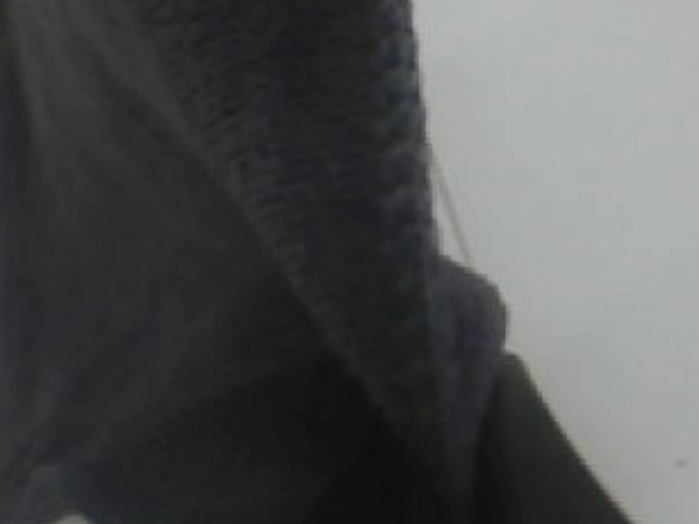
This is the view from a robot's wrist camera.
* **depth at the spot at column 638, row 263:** 22.3in
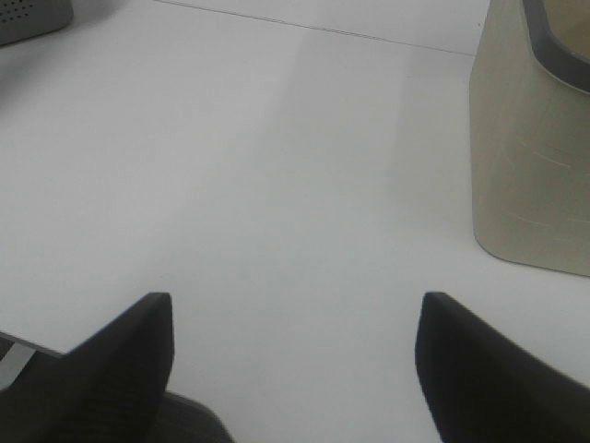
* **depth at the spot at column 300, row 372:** 14.1in
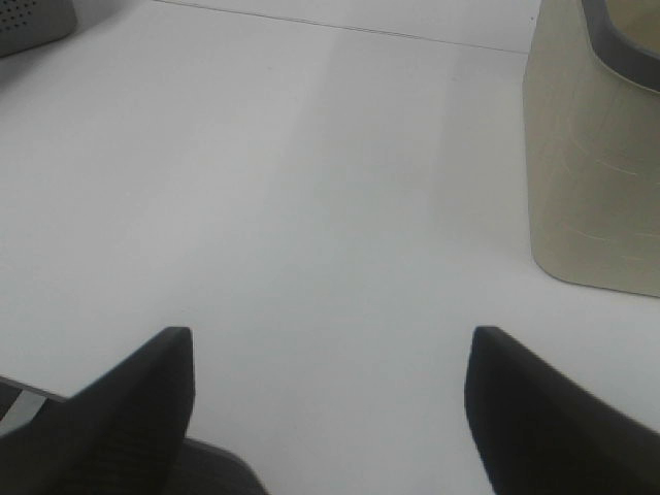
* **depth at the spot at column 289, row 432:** 13.7in
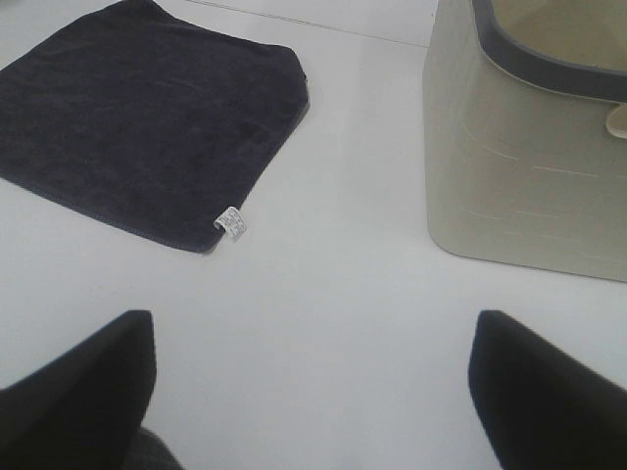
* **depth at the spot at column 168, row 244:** 16.7in
